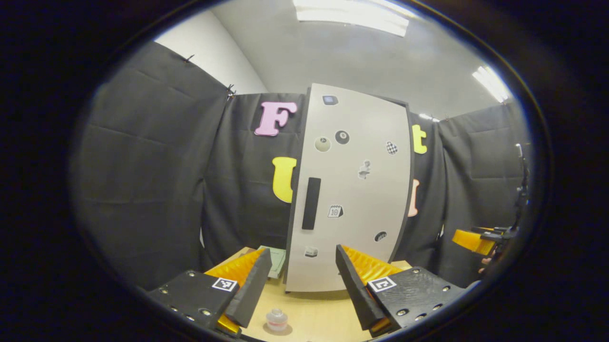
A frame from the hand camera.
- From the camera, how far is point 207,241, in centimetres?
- 101.5 cm or so.
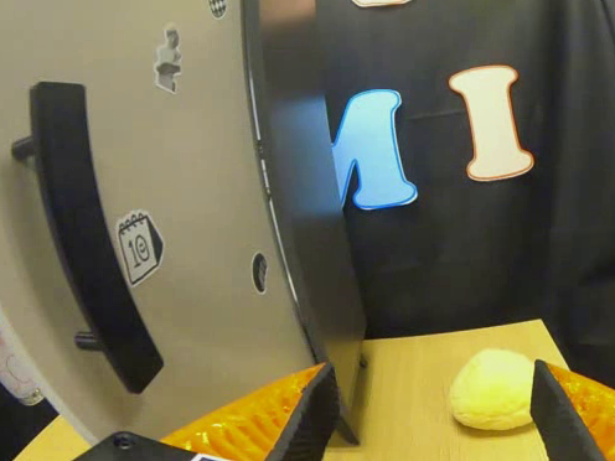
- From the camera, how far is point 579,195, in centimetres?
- 77.0 cm or so.
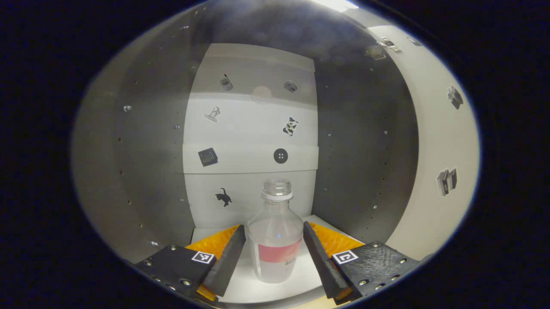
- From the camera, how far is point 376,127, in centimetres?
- 22.3 cm or so.
